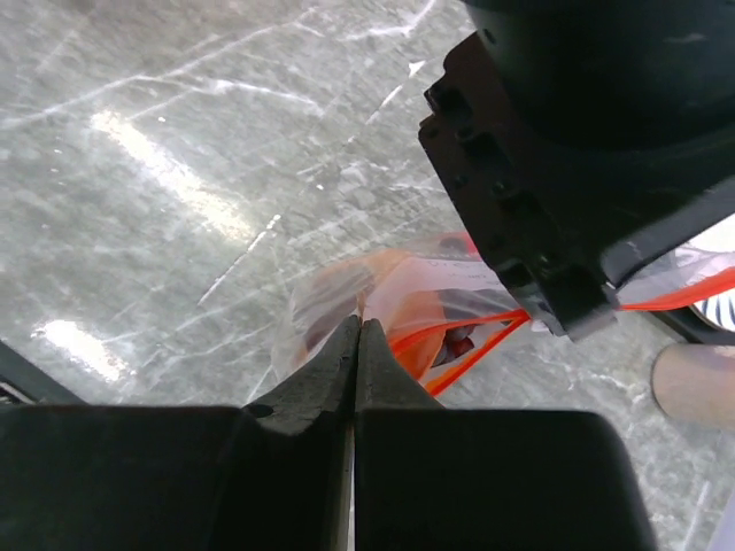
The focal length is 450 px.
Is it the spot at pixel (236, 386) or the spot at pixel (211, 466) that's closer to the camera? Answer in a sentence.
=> The spot at pixel (211, 466) sits closer.
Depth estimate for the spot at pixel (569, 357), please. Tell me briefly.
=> 18.7 inches, roughly.
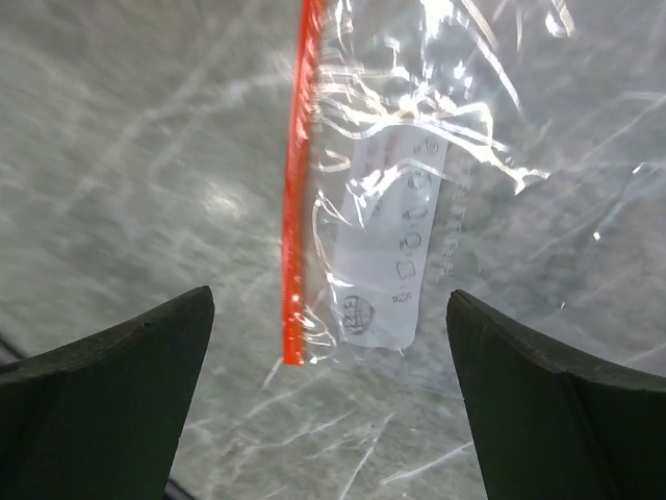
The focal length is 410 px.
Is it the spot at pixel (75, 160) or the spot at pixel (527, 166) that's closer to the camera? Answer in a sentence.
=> The spot at pixel (527, 166) sits closer.
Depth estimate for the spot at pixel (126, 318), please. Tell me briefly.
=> 11.6 inches, roughly.
